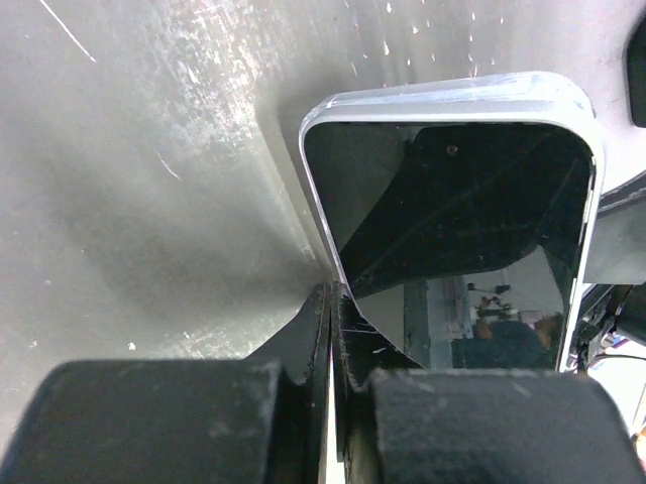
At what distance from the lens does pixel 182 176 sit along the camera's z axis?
106 millimetres

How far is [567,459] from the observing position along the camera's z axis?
29 mm

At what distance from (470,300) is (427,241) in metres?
0.024

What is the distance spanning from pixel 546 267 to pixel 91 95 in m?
0.120

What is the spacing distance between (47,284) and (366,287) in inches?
3.54

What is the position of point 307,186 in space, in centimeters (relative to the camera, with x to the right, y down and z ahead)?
(-0.7, -1.9, 13.0)

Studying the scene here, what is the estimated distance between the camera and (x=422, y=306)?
128mm

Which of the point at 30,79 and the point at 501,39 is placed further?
the point at 501,39

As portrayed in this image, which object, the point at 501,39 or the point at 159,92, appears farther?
the point at 501,39

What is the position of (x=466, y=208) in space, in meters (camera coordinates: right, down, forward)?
(0.036, -0.009, 0.101)

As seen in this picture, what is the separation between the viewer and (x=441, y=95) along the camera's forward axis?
92 millimetres

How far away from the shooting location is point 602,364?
1.360ft

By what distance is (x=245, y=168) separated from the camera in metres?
0.115

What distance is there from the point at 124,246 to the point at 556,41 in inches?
7.74

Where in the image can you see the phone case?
[454,87]

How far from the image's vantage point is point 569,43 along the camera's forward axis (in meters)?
0.183

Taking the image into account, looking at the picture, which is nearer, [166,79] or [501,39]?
[166,79]

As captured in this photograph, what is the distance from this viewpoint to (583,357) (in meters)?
0.333
